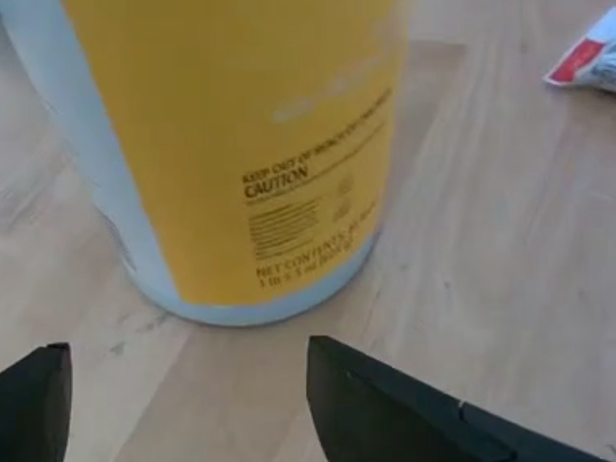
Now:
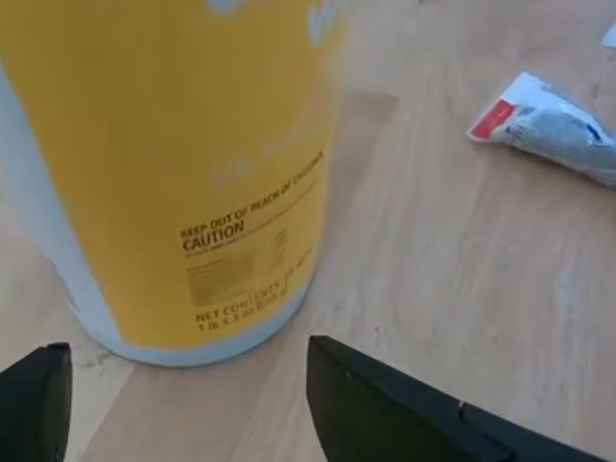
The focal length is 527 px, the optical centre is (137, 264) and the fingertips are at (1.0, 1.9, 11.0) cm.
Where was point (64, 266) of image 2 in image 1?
[122, 222]
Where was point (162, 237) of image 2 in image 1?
[224, 183]
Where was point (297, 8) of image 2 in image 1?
out of view
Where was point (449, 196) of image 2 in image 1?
[526, 145]
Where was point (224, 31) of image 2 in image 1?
out of view
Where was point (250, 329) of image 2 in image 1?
[311, 287]
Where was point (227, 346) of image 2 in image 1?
[288, 304]
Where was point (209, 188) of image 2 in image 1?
[272, 129]
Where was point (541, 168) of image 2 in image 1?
out of view
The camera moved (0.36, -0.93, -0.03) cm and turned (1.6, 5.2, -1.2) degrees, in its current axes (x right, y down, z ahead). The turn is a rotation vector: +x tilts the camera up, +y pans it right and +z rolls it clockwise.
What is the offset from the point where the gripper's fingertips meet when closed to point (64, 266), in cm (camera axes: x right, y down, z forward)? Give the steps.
Same point in image 1: (122, 222)
Lens distortion: small
With the camera's turn undone = (122, 222) rotated by (-1.6, -5.2, 1.2) degrees = (75, 236)
Shift in y = 236 - 266 = -30 px
Pixels from centre = 236 - 264 = -28 px
Depth = (focal length * move down - pixels from centre * move ahead) / shift = (527 * (-0.93) - (-28) * (-0.03)) / (-30) = (-490.11 - 0.84) / (-30) = -490.95 / (-30) = 16.4 cm
Right of the camera = (x - centre x) * depth / focal length = (64 - 137) * 16.4 / 527 = -2.3 cm
Down from the camera = (y - centre y) * depth / focal length = (266 - 264) * 16.4 / 527 = 0.1 cm
Offset = (right, down, depth) - fingertips = (-2.3, 0.1, 16.4) - (1.0, 1.9, 11.0) = (-3.3, -1.8, 5.4) cm
If I closed now, would that point be between the fingertips? no
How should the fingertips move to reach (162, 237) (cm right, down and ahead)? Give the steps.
Same point in image 1: (224, 183)
Lens distortion: small
With the camera's turn undone = (224, 183) rotated by (-1.6, -5.2, 1.2) degrees = (177, 200)
Shift in y = 200 - 237 = -37 px
Pixels from centre = 200 - 264 = -64 px
Depth = (focal length * move down - pixels from centre * move ahead) / shift = (527 * (-0.93) - (-64) * (-0.03)) / (-37) = (-490.11 - 1.92) / (-37) = -492.03 / (-37) = 13.3 cm
Right of the camera = (x - centre x) * depth / focal length = (162 - 137) * 13.3 / 527 = 0.6 cm
Down from the camera = (y - centre y) * depth / focal length = (237 - 264) * 13.3 / 527 = -0.7 cm
Offset = (right, down, depth) - fingertips = (0.6, -0.7, 13.3) - (1.0, 1.9, 11.0) = (-0.4, -2.6, 2.3) cm
If I closed now, would that point be between the fingertips? no
